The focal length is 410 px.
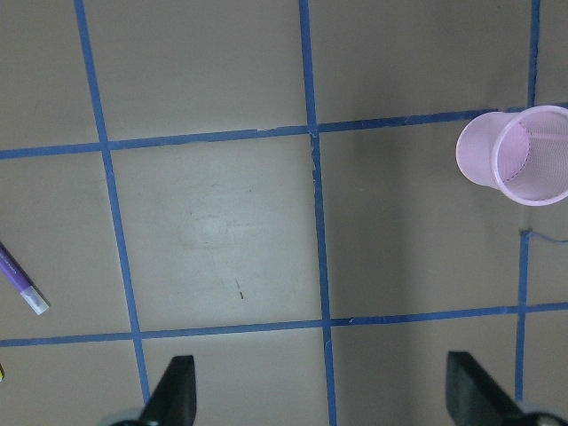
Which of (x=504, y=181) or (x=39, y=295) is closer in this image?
(x=504, y=181)

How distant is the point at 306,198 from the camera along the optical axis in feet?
1.582

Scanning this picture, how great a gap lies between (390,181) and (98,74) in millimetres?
350

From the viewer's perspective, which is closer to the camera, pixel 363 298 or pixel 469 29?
pixel 469 29

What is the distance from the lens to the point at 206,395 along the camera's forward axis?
0.542m

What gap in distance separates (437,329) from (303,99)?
1.067ft

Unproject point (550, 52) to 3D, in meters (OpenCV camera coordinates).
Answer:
(0.285, -0.175, 0.442)

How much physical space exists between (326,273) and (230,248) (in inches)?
4.74

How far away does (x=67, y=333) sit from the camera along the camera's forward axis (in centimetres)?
52.6

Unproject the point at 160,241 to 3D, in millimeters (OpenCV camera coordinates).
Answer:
(-153, 33, 498)

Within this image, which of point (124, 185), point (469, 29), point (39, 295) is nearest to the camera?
point (469, 29)

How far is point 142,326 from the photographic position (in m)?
0.522

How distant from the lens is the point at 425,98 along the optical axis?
455 mm

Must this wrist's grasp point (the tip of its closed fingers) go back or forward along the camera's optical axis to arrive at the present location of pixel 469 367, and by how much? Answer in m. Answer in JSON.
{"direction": "back", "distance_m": 0.030}

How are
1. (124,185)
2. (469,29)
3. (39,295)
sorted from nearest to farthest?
(469,29), (124,185), (39,295)

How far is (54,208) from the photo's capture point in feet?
1.613

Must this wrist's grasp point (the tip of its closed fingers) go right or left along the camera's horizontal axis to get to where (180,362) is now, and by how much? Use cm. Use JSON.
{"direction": "left", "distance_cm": 4.8}

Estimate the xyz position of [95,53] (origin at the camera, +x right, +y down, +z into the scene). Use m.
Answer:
(-0.211, -0.178, 0.454)

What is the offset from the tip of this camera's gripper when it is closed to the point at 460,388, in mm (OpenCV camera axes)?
(44, -1, -27)

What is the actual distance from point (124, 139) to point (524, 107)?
45.1 cm

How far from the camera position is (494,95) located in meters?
0.453

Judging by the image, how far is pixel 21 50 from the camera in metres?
0.455

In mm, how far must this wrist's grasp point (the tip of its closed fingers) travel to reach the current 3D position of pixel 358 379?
410

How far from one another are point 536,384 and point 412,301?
202 millimetres

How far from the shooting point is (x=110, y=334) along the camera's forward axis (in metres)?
0.526

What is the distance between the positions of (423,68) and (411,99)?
0.035 metres

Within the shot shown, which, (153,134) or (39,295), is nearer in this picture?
(153,134)
